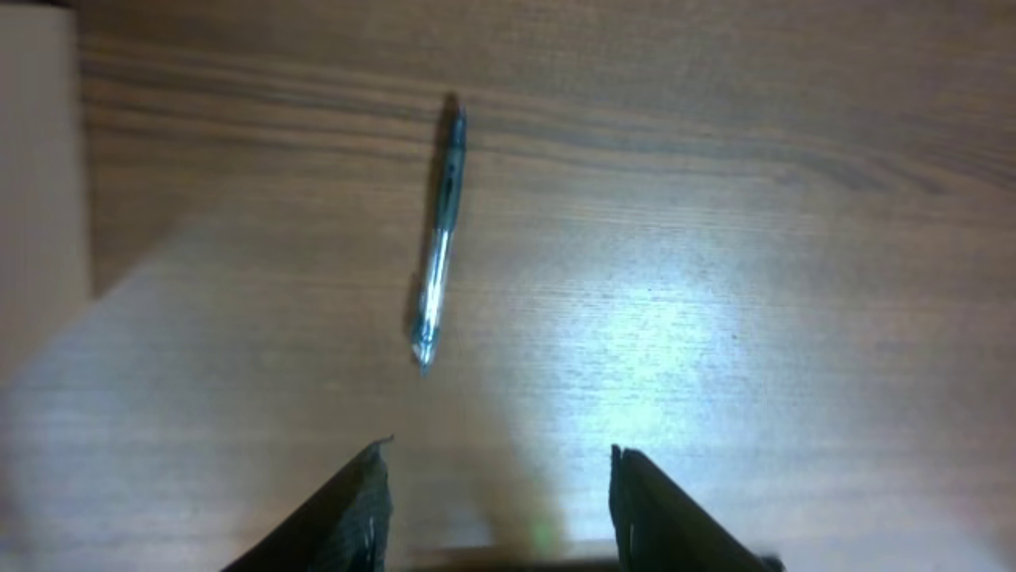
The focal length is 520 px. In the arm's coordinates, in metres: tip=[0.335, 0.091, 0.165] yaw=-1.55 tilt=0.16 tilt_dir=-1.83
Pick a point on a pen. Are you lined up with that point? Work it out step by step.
Pen: pixel (450, 188)
Spot straight below the gripper: (451, 197)
Gap right in the image ≈ 0.000 m
Gap up in the image ≈ 0.005 m
Image right, in the arm's axes = (cos(yaw), sin(yaw)) = (cos(-1.55), sin(-1.55)) = (0.021, -1.000)
Image up, in the arm's axes = (-sin(yaw), cos(yaw)) = (1.000, 0.021)
Move = gap right × image right + gap up × image up = 0.000 × (0.021, -1.000) + 0.005 × (1.000, 0.021) = (0.005, 0.000) m
Target = tip + move = (0.335, 0.091) + (0.005, 0.000) = (0.340, 0.091) m
Length of the move = √(0.005² + 0.000²) = 0.005 m
Lined up (within 0.02 m)? 0.005 < 0.02, so yes
